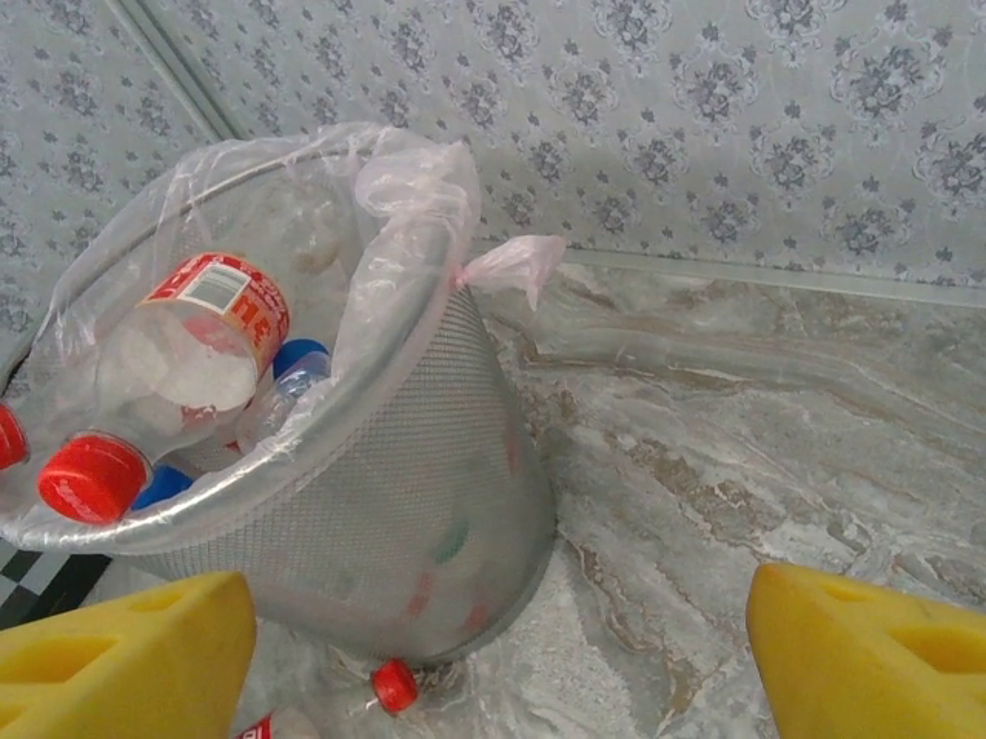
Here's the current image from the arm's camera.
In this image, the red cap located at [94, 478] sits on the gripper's left.
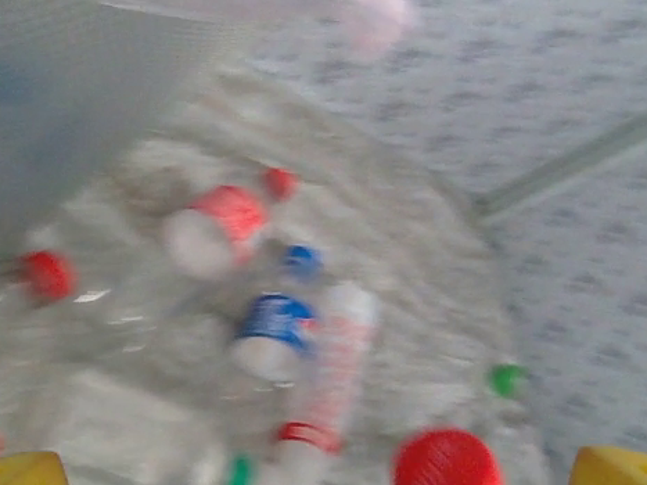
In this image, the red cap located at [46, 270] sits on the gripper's left.
